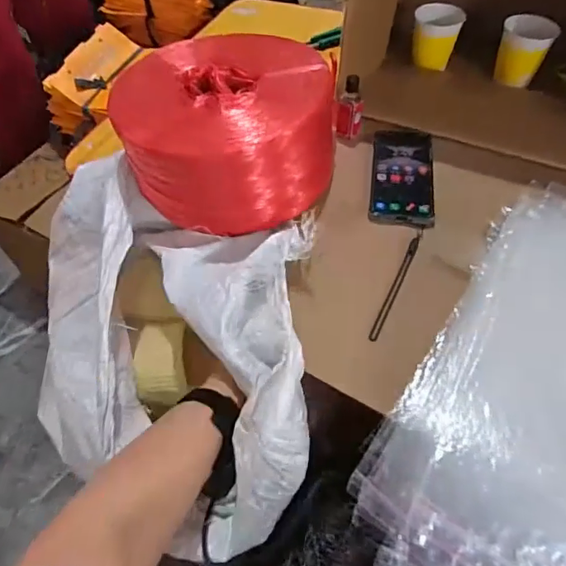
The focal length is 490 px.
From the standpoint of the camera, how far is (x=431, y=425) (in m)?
0.427

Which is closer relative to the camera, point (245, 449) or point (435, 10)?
point (245, 449)

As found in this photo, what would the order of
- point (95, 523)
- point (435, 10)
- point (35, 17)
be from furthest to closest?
point (35, 17)
point (435, 10)
point (95, 523)

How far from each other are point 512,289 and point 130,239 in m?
0.432

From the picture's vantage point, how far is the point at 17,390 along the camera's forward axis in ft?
4.189

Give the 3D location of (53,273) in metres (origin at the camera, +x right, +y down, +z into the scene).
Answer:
(-0.332, -0.013, 0.687)

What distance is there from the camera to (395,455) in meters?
0.427

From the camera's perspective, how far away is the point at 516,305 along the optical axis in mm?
490

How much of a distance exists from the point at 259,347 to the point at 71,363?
0.261 meters

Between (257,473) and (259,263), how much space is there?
0.663ft

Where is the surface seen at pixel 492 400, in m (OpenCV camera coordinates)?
(0.179, 0.100, 0.439)

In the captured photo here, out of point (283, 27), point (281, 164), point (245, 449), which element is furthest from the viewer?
point (283, 27)

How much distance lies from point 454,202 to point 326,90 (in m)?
0.199

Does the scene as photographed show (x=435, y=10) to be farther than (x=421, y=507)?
Yes

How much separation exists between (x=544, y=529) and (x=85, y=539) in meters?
0.337

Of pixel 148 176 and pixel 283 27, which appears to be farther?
pixel 283 27

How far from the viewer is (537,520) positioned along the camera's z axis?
0.401 meters

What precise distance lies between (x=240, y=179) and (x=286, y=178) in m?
0.057

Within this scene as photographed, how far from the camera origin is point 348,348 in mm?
502

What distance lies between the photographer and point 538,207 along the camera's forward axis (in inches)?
21.31

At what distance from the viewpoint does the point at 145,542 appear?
1.170ft

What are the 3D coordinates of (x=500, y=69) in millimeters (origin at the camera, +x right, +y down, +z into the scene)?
(329, -324, 743)

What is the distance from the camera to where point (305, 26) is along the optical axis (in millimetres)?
997
